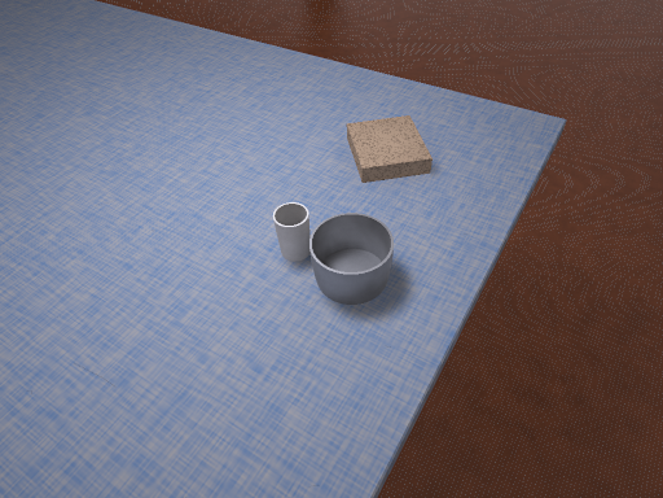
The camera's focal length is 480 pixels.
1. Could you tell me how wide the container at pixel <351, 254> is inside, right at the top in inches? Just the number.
3.3
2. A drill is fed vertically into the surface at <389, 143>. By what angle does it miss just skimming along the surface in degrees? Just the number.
90
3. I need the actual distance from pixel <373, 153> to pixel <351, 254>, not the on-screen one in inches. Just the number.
6.7
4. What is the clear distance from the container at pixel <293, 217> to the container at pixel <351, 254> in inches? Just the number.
0.5
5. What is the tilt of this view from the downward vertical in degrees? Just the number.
43
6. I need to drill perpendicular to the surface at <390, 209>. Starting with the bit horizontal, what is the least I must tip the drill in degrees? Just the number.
90
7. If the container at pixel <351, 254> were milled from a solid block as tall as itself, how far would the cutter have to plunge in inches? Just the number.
2.1
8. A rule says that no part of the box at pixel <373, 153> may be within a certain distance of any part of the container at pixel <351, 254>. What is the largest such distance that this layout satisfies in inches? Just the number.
4.7
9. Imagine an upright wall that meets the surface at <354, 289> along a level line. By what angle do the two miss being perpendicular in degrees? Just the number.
86
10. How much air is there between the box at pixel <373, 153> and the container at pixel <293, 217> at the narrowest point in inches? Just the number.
5.1
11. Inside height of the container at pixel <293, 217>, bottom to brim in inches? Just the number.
2.2
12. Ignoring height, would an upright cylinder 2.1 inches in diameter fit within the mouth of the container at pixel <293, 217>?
no
